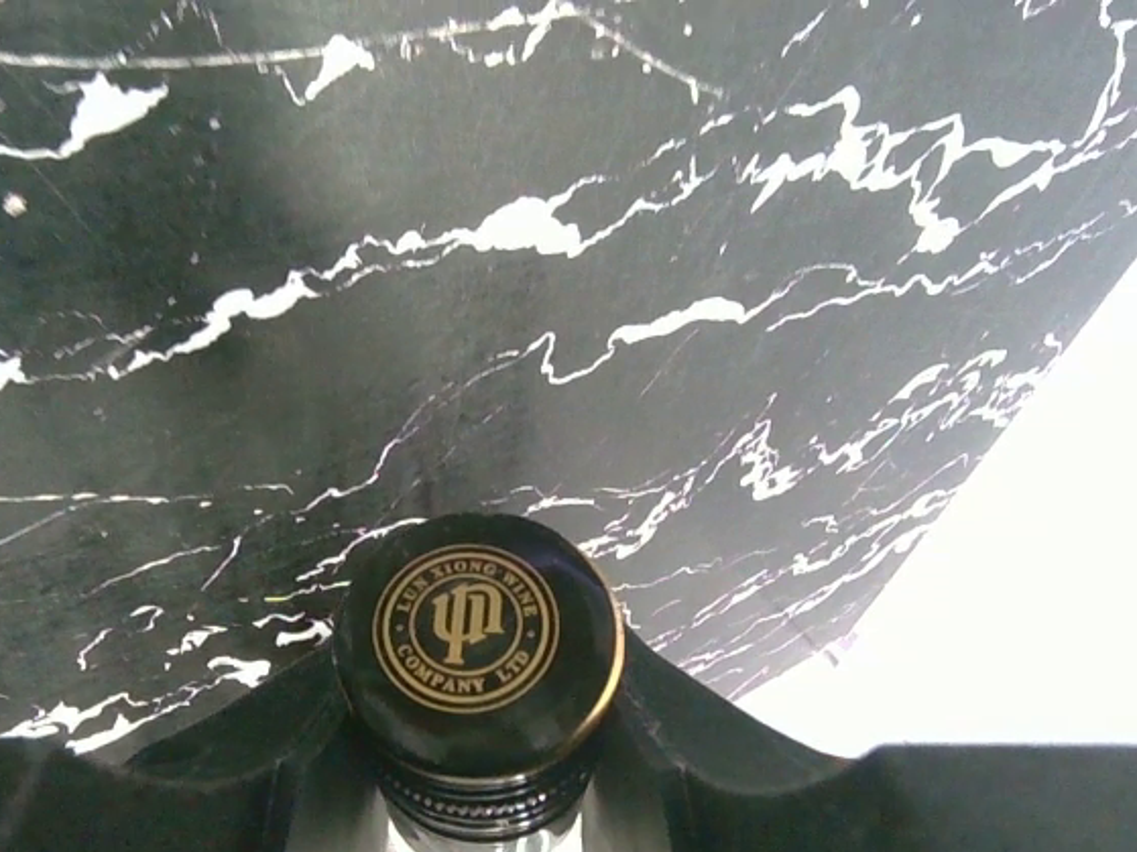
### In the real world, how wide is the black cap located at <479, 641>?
3.4 centimeters

